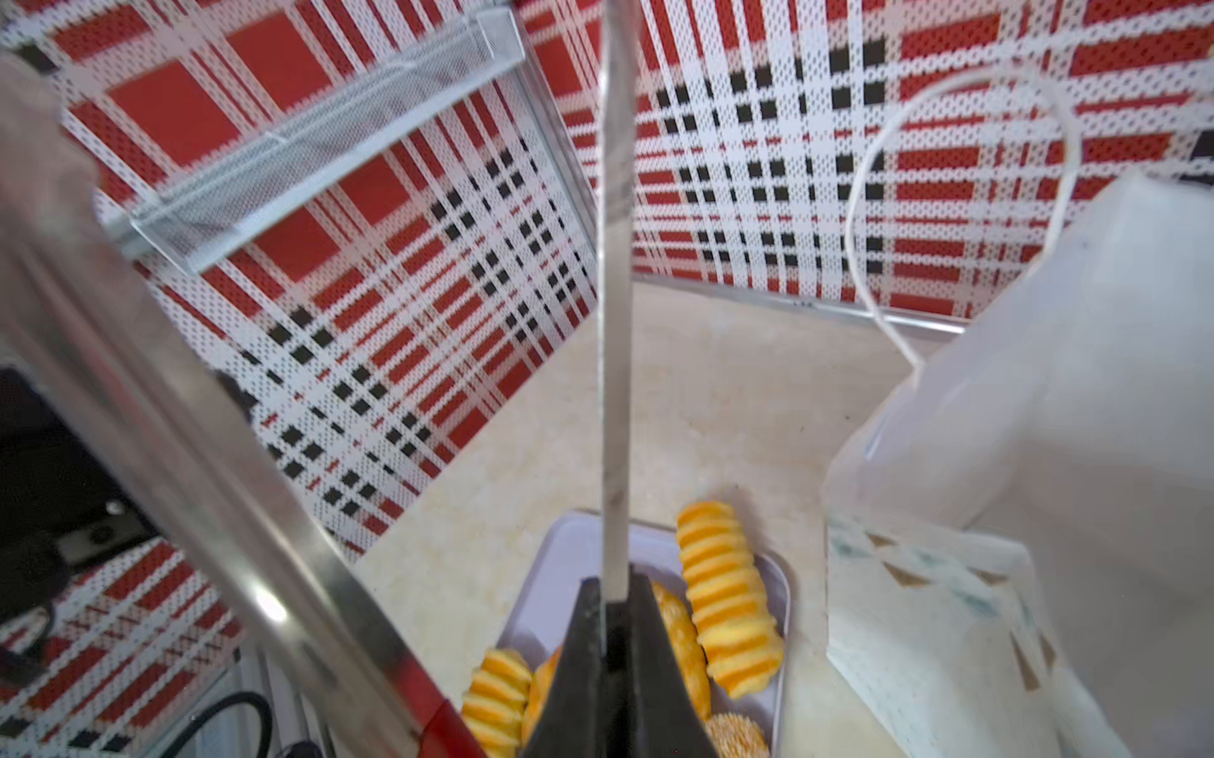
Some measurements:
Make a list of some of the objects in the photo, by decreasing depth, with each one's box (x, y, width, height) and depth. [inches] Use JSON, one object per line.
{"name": "light purple tray", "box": [498, 512, 293, 243], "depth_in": 18.9}
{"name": "striped bread roll", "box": [461, 649, 71, 109], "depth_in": 14.5}
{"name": "striped bread roll", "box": [677, 502, 107, 197], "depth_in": 12.8}
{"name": "white paper bag", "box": [828, 514, 301, 244], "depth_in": 7.1}

